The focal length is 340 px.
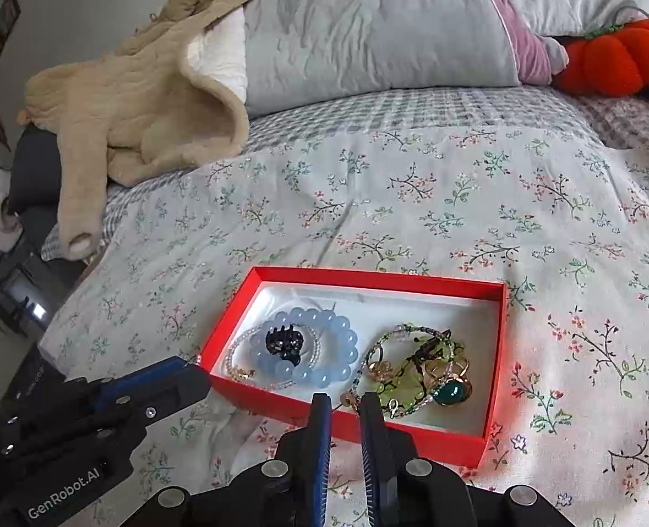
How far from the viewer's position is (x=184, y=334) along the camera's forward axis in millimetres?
307

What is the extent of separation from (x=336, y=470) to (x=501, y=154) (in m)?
0.36

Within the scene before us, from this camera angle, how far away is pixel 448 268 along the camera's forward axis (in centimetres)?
26.1

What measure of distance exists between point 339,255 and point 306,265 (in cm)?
3.3

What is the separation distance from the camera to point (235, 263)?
1.256 feet

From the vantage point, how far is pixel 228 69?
613mm

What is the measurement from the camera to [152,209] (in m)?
0.60

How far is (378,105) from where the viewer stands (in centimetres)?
57.0

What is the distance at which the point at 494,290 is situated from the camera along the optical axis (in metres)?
0.17

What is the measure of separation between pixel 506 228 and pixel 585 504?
0.827ft

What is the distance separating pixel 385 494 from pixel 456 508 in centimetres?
1.7

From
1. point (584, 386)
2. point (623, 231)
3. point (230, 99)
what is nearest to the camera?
point (584, 386)

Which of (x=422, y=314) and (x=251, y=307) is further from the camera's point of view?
(x=251, y=307)

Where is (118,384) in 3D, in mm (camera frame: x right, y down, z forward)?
(-106, 56, 142)

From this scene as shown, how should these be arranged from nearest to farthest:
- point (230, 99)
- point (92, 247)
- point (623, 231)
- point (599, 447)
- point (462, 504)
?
point (462, 504) → point (599, 447) → point (623, 231) → point (230, 99) → point (92, 247)

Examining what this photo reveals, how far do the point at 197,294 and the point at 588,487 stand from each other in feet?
1.27

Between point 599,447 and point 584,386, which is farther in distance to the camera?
point 584,386

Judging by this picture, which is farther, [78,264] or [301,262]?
[78,264]

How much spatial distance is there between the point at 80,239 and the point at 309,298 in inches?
31.79

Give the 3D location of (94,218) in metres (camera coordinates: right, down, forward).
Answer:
(-0.607, -0.144, 0.747)

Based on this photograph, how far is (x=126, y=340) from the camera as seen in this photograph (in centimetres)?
34.5

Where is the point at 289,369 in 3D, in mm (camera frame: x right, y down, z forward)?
(-21, 60, 186)

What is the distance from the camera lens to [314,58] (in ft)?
2.03
